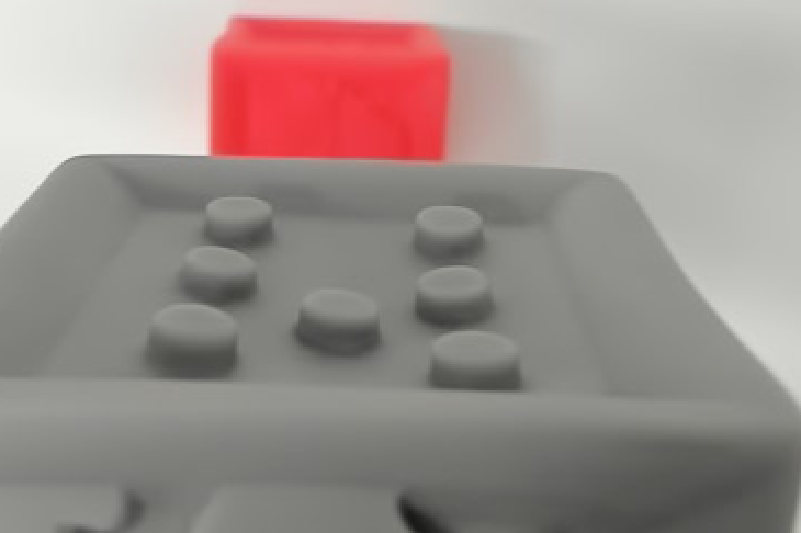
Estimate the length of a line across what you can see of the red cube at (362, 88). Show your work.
Actual size ≈ 5.3 cm
Edge pixels: (214, 85), (448, 91)
Size in pixels = √((448 − 214)² + (91 − 85)²) = 234 px
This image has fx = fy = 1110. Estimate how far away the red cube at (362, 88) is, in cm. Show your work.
Depth = focal length × actual size ÷ size in pixels = 1110 × 5.3 ÷ 234 = 25.1 cm
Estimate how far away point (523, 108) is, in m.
0.30
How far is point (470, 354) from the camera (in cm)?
7.5
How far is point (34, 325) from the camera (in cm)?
8.0
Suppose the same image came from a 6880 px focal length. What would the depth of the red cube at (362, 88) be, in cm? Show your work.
Depth = focal length × actual size ÷ size in pixels = 6880 × 5.3 ÷ 234 = 155.8 cm
